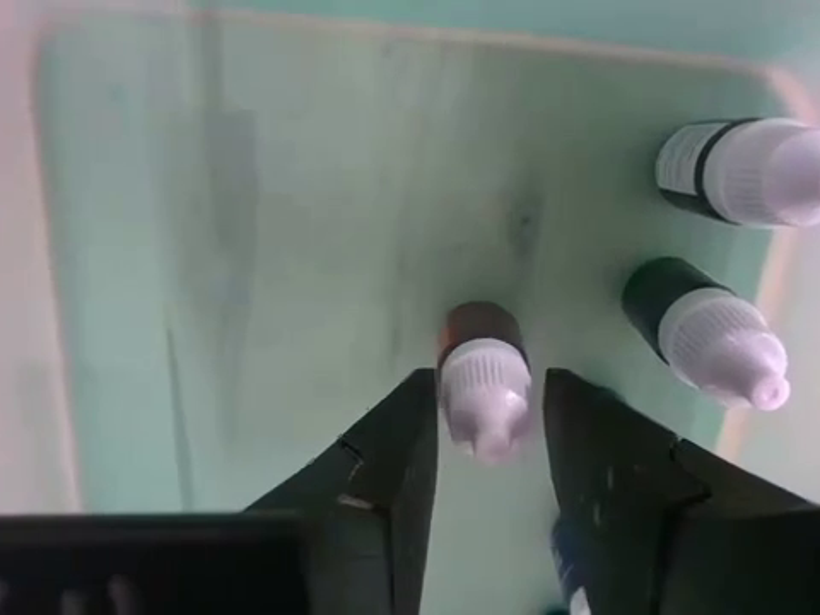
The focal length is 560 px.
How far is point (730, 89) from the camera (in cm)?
11.7
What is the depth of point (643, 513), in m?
0.067
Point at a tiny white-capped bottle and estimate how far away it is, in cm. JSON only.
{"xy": [752, 171], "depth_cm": 8.5}
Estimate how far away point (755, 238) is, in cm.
12.6
